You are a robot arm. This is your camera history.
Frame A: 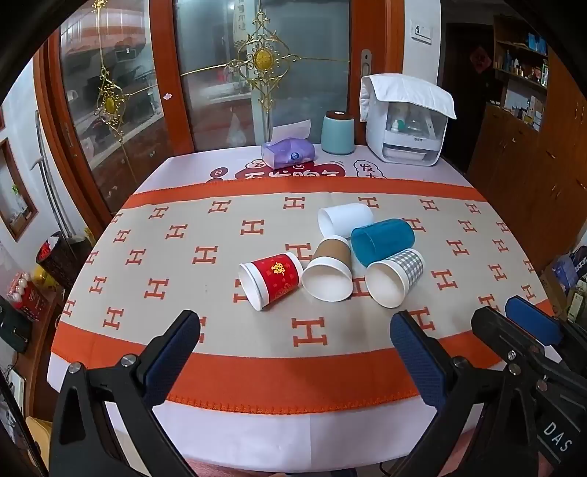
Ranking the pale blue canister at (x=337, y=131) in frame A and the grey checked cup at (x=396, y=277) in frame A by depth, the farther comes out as the pale blue canister.
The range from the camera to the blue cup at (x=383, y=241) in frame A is 337 millimeters.
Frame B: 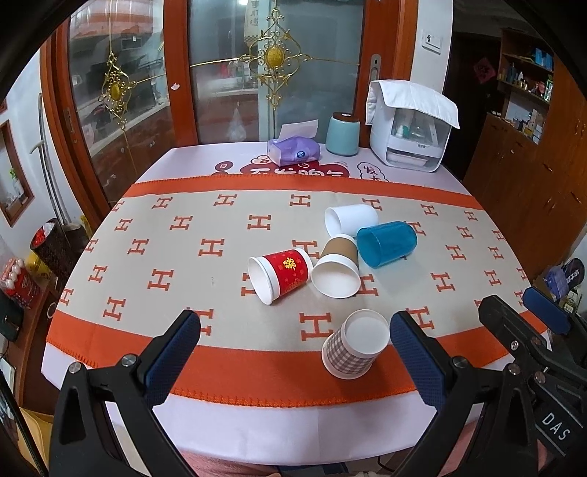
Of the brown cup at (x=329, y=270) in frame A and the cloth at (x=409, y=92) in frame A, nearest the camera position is the brown cup.
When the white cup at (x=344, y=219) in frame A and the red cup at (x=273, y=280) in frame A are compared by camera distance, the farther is the white cup.
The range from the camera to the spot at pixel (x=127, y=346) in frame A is 268 millimeters.
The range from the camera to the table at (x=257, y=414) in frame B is 219 millimeters.
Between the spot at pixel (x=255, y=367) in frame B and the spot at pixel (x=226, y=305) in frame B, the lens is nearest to the spot at pixel (x=255, y=367) in frame B.
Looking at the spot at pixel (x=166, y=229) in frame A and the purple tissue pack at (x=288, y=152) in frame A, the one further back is the purple tissue pack at (x=288, y=152) in frame A.
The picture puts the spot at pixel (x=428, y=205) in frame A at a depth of 493 millimeters.
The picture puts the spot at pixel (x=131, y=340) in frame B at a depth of 264 millimeters.
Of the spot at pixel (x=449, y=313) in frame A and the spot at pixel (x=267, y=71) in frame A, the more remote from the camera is the spot at pixel (x=267, y=71) in frame A.
